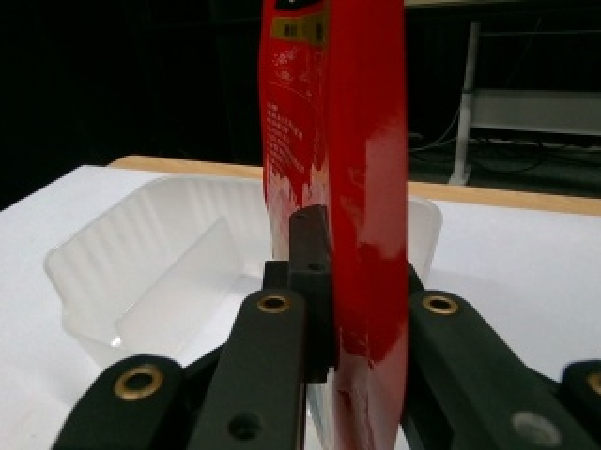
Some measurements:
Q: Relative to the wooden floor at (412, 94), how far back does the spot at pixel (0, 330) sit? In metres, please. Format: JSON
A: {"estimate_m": null}
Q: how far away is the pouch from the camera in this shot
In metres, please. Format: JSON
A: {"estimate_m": 0.06}
